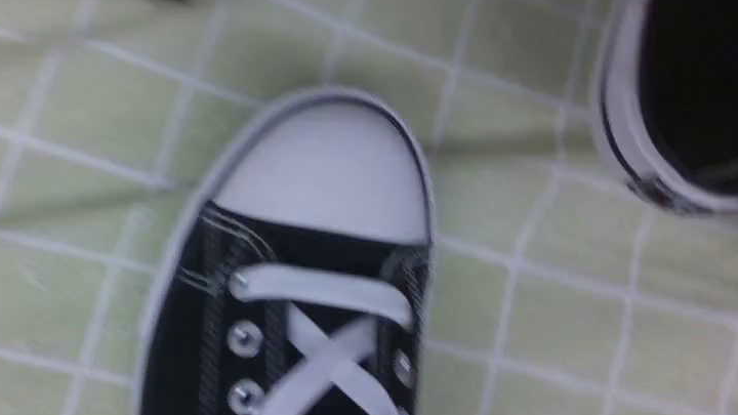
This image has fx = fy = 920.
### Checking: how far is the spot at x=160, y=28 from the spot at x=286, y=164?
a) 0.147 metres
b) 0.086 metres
b

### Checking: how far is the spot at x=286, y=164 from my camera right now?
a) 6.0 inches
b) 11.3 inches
b

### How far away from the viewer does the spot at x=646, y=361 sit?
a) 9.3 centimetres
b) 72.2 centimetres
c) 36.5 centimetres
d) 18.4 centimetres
c

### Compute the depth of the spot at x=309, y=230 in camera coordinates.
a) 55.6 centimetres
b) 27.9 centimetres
b

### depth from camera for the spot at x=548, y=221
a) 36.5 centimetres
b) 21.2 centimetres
a

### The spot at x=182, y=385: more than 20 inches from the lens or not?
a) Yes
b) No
b

